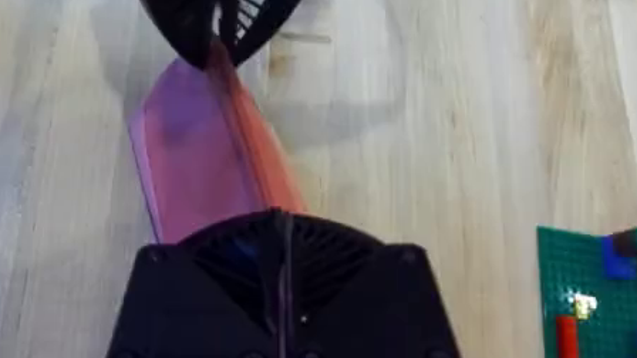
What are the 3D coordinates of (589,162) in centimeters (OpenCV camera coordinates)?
(21.7, -1.3, 43.6)

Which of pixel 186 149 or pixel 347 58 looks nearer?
pixel 186 149

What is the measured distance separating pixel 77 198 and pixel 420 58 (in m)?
0.266

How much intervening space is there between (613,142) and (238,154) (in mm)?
353

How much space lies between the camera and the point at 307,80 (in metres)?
0.367

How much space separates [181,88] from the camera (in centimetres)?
26.2

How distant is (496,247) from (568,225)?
0.070 meters

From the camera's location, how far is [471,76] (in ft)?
1.375

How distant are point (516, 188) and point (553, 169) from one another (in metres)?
0.042

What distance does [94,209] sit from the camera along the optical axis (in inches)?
11.54

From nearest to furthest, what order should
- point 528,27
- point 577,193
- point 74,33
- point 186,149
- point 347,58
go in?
point 186,149
point 74,33
point 347,58
point 577,193
point 528,27

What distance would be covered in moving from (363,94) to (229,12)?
160 millimetres

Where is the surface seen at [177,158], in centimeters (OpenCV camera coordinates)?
(-7.4, -1.1, 26.7)

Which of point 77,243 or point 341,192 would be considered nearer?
point 77,243

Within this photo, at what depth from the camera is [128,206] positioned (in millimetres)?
300

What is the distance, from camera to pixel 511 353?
0.363m

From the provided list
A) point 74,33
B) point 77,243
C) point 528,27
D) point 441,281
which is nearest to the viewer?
point 77,243

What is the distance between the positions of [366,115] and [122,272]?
0.640 ft

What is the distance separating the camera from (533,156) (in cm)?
41.8

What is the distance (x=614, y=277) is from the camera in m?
0.406

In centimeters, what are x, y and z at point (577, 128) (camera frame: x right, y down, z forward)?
(21.1, -4.1, 44.3)

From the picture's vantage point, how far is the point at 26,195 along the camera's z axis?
282 millimetres

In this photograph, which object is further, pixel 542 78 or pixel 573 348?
pixel 542 78
